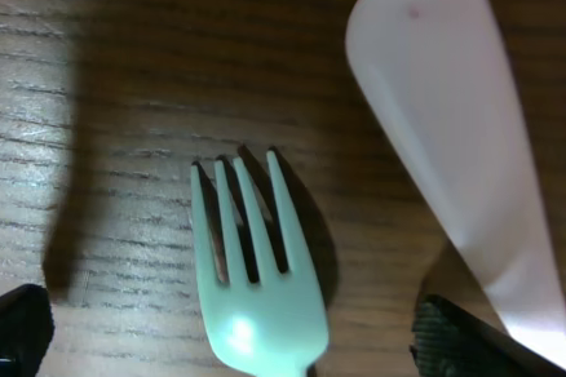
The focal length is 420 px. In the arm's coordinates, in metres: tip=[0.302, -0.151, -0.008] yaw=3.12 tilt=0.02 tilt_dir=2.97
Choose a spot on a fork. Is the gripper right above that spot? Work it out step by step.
Fork: pixel (265, 319)
Going straight down, the gripper lands at: (228, 323)
Gap right in the image: about 0.008 m
Gap up in the image: about 0.009 m
Image right, in the arm's axes = (cos(yaw), sin(yaw)) = (cos(3.12), sin(3.12)) = (-1.000, 0.022)
Image up, in the arm's axes = (-sin(yaw), cos(yaw)) = (-0.022, -1.000)
Move = gap right * image right + gap up * image up = 0.008 * (-1.000, 0.022) + 0.009 * (-0.022, -1.000) = (-0.008, -0.009) m
New position = tip + move = (0.302, -0.151) + (-0.008, -0.009) = (0.294, -0.160) m
Distance to move = sqrt((-0.008)^2 + (-0.009)^2) = 0.012 m
Lined up (within 0.02 m)? 0.012 < 0.02, so yes
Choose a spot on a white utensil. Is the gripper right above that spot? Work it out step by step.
White utensil: pixel (427, 53)
Going straight down, the gripper lands at: (228, 323)
Gap right in the image: about 0.035 m
Gap up in the image: about 0.060 m
Image right, in the arm's axes = (cos(yaw), sin(yaw)) = (cos(3.12), sin(3.12)) = (-1.000, 0.022)
Image up, in the arm's axes = (-sin(yaw), cos(yaw)) = (-0.022, -1.000)
Move = gap right * image right + gap up * image up = 0.035 * (-1.000, 0.022) + 0.060 * (-0.022, -1.000) = (-0.036, -0.059) m
New position = tip + move = (0.302, -0.151) + (-0.036, -0.059) = (0.266, -0.210) m
Distance to move = sqrt((-0.036)^2 + (-0.059)^2) = 0.069 m
Lined up (within 0.02 m)? 0.069 >= 0.02, so no
